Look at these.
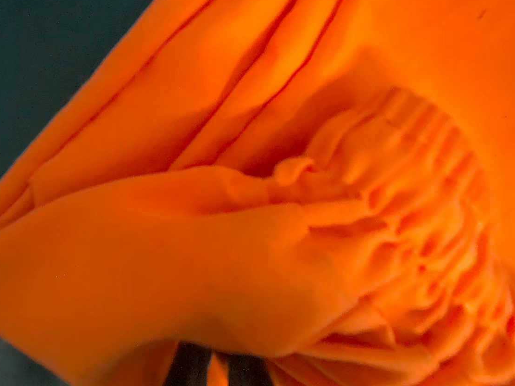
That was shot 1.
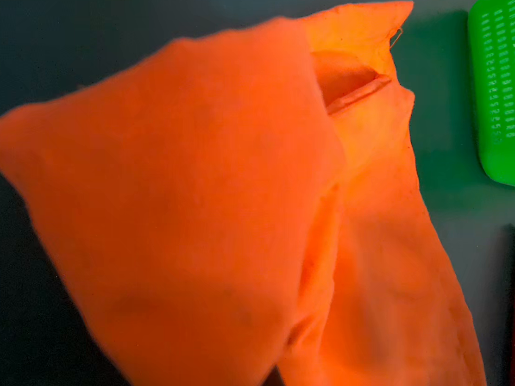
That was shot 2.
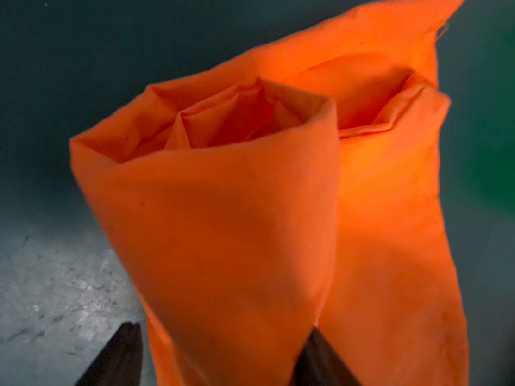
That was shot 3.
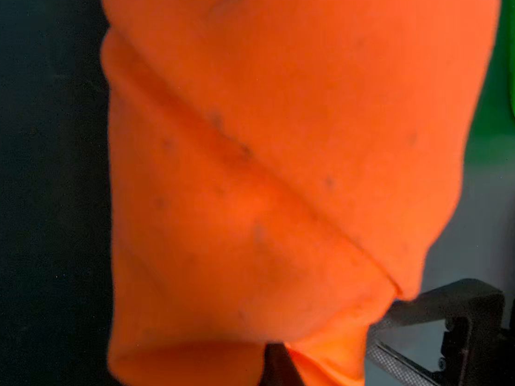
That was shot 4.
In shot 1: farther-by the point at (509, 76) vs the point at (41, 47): 4.6 cm
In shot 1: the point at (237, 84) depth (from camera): 8.6 cm
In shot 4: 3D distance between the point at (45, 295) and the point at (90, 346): 2.1 cm
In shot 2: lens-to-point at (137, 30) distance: 11.0 cm
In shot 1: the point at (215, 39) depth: 8.0 cm
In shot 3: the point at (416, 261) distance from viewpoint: 22.3 cm
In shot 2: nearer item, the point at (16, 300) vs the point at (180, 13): the point at (16, 300)
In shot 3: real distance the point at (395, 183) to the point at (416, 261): 5.7 cm
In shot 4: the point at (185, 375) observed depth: 6.7 cm
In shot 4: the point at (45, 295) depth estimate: 8.3 cm
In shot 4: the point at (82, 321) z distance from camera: 9.0 cm
